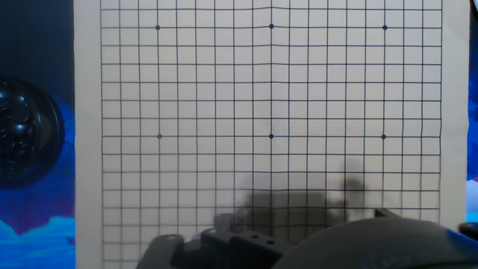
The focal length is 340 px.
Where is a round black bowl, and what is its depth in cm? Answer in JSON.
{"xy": [32, 126], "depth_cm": 38.2}
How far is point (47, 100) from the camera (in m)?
0.407
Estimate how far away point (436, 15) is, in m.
0.424
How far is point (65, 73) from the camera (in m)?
0.425
